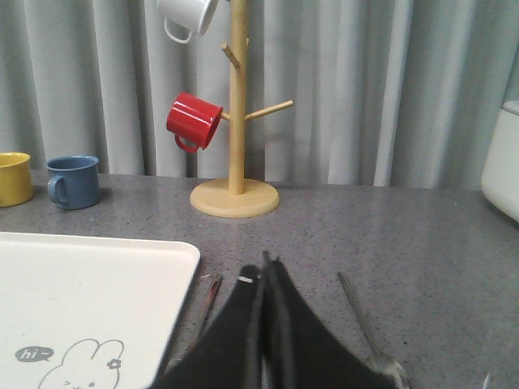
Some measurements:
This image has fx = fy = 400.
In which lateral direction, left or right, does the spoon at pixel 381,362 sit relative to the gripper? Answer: right
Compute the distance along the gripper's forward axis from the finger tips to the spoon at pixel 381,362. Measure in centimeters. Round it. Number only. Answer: 17
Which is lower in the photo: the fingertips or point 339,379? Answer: point 339,379
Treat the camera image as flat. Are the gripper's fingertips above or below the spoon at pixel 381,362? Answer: above
